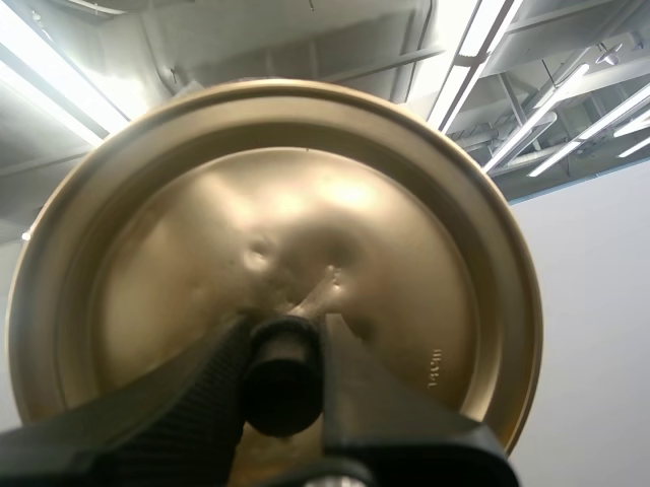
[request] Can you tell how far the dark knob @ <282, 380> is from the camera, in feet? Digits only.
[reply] 0.4
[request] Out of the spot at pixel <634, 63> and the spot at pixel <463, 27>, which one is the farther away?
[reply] spot at pixel <634, 63>
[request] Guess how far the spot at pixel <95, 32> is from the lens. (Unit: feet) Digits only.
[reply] 5.4
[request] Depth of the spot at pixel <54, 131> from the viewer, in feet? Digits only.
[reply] 6.3
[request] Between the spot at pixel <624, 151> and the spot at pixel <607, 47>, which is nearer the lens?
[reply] spot at pixel <607, 47>
